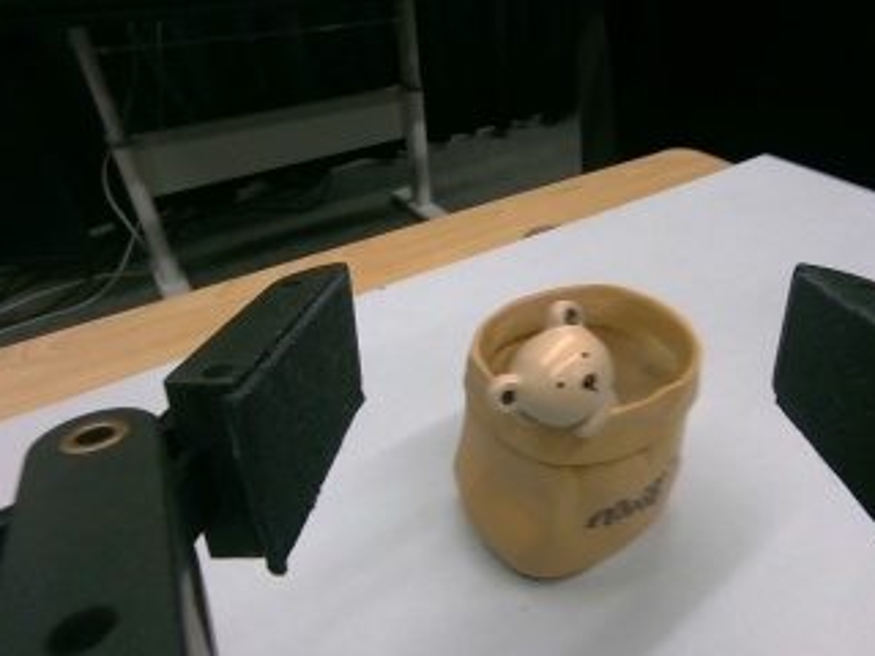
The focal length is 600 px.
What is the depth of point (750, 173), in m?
0.52
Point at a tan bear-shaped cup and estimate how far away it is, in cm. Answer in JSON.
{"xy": [581, 375], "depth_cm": 15.6}
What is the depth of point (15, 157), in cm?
131.3
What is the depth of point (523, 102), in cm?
249.9
